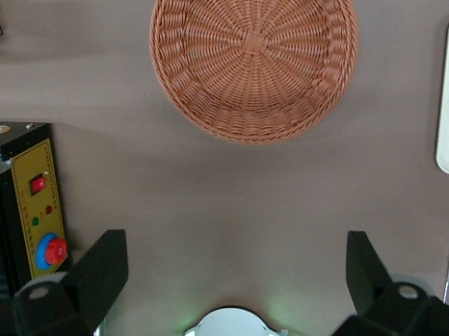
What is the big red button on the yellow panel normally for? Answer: Stopping a machine in an emergency
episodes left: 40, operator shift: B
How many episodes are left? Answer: 40 episodes
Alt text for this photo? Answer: A robot gripper hovers over a grey surface with a woven item and a control box on it.
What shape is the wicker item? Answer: Round
